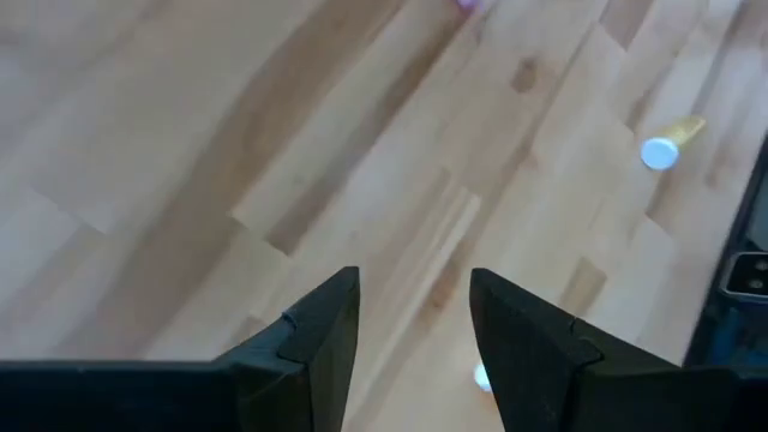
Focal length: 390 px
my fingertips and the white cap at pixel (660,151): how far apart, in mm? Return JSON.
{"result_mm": 318}
